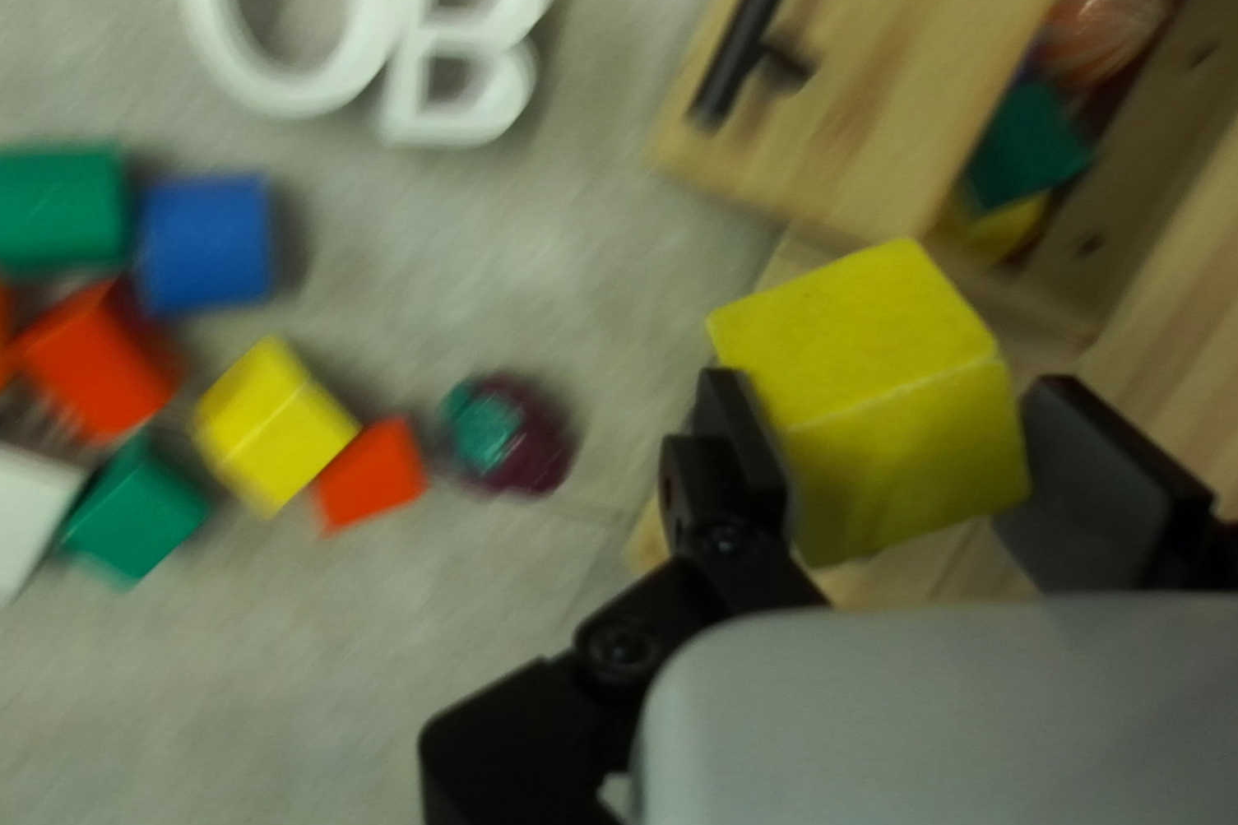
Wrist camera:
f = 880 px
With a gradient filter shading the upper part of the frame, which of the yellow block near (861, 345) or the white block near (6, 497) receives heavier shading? The yellow block.
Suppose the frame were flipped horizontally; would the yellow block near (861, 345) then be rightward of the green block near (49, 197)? No.
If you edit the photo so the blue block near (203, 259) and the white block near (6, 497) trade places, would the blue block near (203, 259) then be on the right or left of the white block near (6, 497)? Left.
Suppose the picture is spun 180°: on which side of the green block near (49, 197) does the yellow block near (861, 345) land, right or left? Left.
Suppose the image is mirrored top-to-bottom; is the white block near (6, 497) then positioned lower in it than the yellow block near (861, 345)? No.
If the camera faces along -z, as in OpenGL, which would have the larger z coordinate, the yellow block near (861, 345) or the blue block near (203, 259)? The yellow block.
